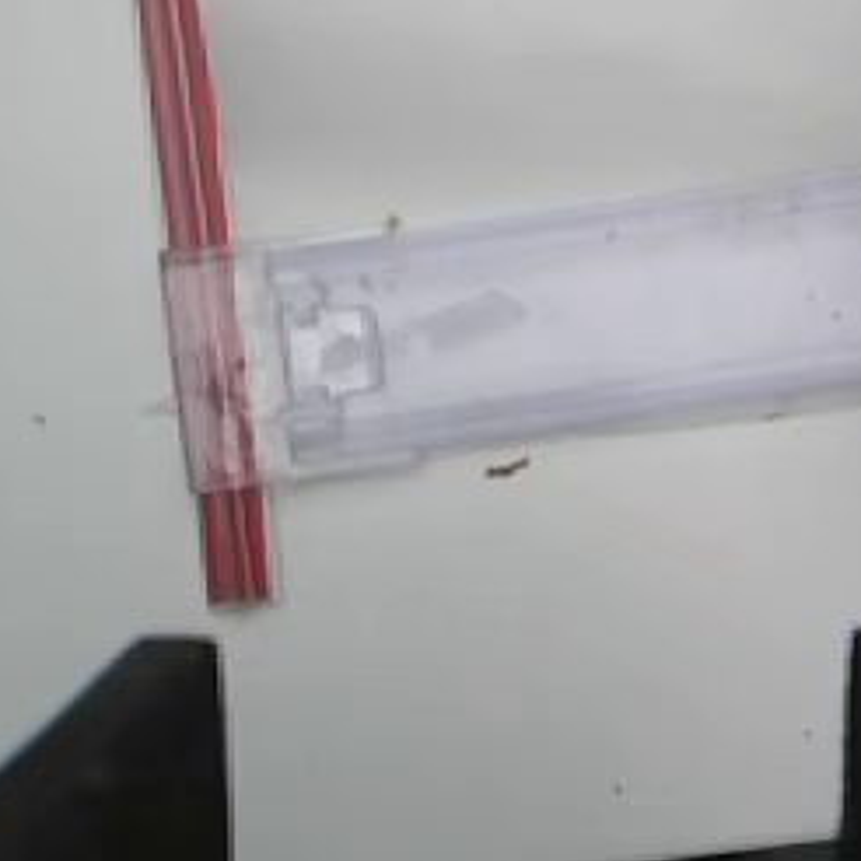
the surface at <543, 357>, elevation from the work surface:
0.0 centimetres
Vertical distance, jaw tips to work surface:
15.2 centimetres
